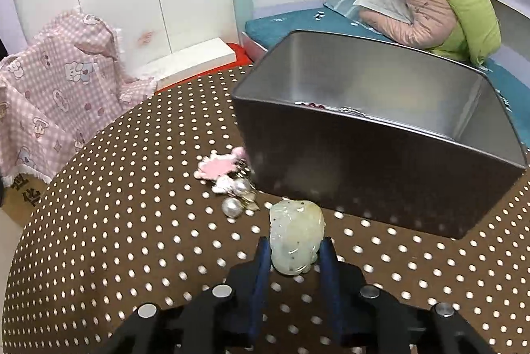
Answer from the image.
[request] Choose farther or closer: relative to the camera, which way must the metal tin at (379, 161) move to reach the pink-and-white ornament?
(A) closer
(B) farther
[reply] B
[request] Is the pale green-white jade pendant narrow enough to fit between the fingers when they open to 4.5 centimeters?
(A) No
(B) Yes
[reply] B
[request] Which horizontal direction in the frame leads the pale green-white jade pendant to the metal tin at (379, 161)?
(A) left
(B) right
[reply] B
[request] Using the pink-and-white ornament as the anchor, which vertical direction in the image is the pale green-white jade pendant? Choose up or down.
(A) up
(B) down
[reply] B
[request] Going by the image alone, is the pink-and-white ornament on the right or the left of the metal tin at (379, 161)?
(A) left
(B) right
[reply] A
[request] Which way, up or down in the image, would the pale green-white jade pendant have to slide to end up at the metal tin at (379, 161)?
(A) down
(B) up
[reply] B
